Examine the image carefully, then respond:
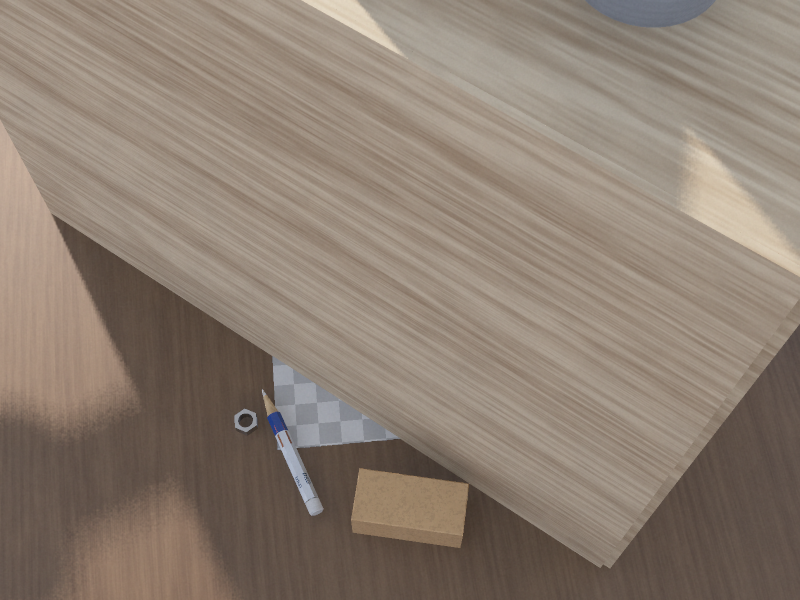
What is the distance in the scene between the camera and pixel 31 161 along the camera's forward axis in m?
0.866

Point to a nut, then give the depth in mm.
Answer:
(243,415), 873 mm

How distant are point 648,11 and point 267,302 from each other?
1.356ft

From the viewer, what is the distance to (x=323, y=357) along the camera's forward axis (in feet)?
2.700

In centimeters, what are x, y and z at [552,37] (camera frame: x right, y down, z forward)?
(5.9, -10.2, 45.6)

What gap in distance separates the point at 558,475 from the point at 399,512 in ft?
0.436

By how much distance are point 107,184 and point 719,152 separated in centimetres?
48.5

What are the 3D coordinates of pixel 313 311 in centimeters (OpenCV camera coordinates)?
(-5.6, 0.7, 75.6)

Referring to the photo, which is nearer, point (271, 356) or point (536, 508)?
point (536, 508)

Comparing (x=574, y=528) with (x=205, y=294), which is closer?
(x=574, y=528)

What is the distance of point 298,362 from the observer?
2.855 feet

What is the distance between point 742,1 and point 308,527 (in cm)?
51.3

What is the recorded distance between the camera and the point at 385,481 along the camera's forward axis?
2.685 feet

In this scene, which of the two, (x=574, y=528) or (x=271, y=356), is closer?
(x=574, y=528)

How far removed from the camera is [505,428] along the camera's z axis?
0.717 meters

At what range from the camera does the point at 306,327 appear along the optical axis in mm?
792

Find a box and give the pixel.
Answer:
[409, 508]

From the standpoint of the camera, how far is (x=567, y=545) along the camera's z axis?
83.5 centimetres

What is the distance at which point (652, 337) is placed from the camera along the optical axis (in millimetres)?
513
